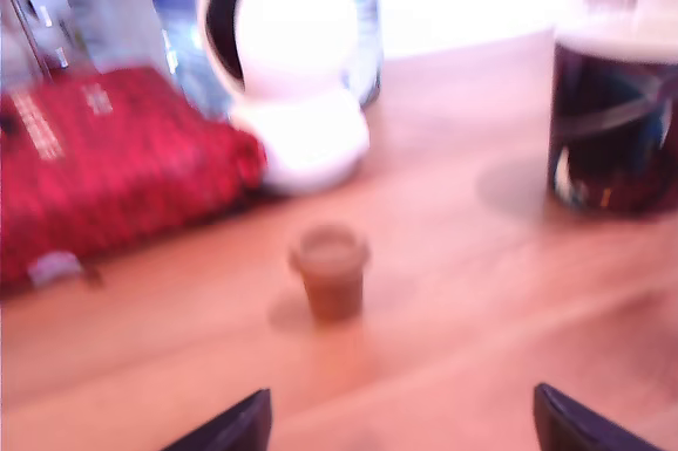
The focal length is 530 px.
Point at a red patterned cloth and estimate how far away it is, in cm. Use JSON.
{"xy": [113, 163], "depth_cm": 23.1}
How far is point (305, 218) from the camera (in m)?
0.270
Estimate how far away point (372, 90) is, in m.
0.383
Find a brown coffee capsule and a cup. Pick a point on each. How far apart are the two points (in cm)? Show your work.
Brown coffee capsule: at (330, 254), depth ≈ 19.0 cm
Cup: at (648, 81), depth ≈ 20.6 cm
Difference in the image plane ≈ 13.9 cm
Depth difference = 20.6 - 19.0 = 1.6 cm
Distance = √(difference in the image plane² + depth difference²) = √(13.9² + 1.6²) = 14.0 cm
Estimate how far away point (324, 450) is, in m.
0.160
